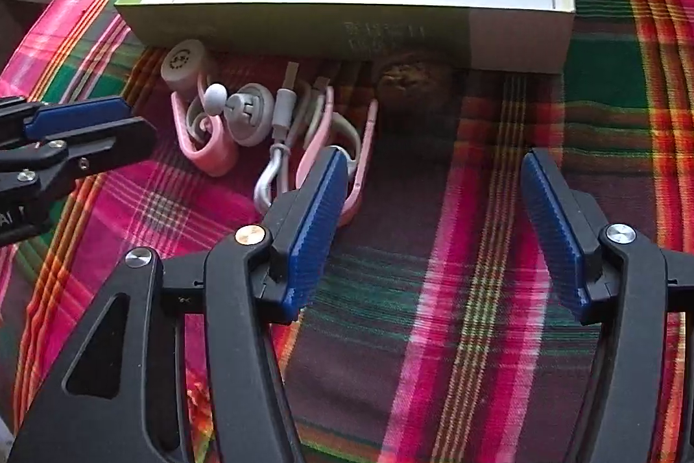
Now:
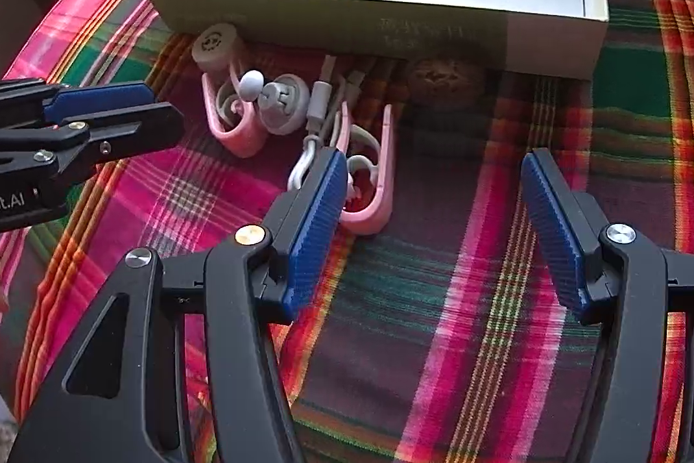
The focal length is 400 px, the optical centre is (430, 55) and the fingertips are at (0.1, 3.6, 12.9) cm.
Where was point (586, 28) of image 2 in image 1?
[554, 21]
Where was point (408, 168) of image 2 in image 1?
[377, 174]
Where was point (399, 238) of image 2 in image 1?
[371, 246]
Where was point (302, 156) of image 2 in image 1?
[269, 165]
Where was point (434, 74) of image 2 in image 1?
[400, 76]
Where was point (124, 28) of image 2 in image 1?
[99, 44]
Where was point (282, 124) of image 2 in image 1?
[250, 135]
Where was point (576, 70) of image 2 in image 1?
[545, 64]
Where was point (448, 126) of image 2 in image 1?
[415, 129]
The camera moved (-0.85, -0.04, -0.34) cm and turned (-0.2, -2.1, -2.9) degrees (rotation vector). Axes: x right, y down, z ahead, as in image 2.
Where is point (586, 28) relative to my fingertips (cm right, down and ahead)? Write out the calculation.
In image 1: (554, 21)
Lens distortion: too large to triangulate
Estimated depth ≈ 13.9 cm
Right of the camera ≈ 5.7 cm
Down from the camera ≈ -1.0 cm
Offset = (right, down, depth) - fingertips = (5.7, -1.0, 13.9) - (0.1, 3.6, 12.9) = (5.6, -4.6, 1.0) cm
Would the fingertips close on that exact spot? no
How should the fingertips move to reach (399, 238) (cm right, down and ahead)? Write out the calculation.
In image 1: (371, 246)
Lens distortion: too large to triangulate
Estimated depth ≈ 12.8 cm
Right of the camera ≈ -1.1 cm
Down from the camera ≈ 6.3 cm
Offset = (right, down, depth) - fingertips = (-1.1, 6.3, 12.8) - (0.1, 3.6, 12.9) = (-1.2, 2.7, -0.1) cm
Would the fingertips close on that exact spot? no
